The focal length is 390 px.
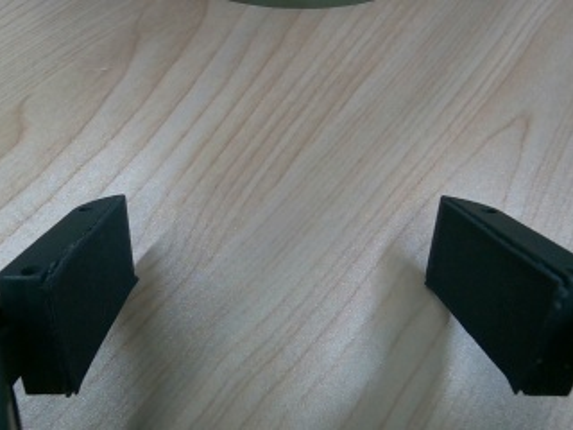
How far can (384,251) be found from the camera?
0.108 meters

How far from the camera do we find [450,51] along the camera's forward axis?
0.146m

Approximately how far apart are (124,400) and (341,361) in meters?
0.052

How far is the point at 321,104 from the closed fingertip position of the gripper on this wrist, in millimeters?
48

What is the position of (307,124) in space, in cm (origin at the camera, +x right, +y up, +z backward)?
(0.6, 2.9, -12.5)

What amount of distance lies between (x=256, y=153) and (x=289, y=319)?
0.051 metres

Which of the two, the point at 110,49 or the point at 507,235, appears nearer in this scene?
the point at 507,235

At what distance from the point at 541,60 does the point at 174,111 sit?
0.131 meters

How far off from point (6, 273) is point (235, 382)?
55 mm

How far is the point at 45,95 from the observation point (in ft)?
0.402

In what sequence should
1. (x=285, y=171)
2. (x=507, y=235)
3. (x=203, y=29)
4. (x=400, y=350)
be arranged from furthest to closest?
(x=203, y=29) > (x=285, y=171) > (x=400, y=350) > (x=507, y=235)

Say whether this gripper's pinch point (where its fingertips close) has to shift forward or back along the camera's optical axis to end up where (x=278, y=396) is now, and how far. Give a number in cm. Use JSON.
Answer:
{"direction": "back", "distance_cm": 2.4}

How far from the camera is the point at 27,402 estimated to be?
80 mm

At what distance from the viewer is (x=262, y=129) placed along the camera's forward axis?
0.123m

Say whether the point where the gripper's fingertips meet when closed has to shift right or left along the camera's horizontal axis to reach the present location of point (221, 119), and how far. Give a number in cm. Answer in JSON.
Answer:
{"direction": "left", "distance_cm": 2.0}

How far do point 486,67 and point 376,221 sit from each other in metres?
0.077

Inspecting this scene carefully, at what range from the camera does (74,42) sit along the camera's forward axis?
0.440ft

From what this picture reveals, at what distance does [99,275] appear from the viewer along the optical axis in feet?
0.239

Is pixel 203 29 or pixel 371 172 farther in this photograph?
pixel 203 29

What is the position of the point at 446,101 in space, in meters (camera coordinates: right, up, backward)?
(0.053, 0.038, -0.135)

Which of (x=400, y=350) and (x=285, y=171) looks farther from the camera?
(x=285, y=171)

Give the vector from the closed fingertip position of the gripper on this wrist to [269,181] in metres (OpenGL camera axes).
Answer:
(-0.004, 0.017, -0.001)

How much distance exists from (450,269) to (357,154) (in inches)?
1.91

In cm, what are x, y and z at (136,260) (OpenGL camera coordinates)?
(-4.0, -1.2, -10.1)

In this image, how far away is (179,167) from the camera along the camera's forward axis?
11.5 cm

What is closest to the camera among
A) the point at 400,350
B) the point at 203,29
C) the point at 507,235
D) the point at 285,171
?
the point at 507,235

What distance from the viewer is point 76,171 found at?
0.365 ft
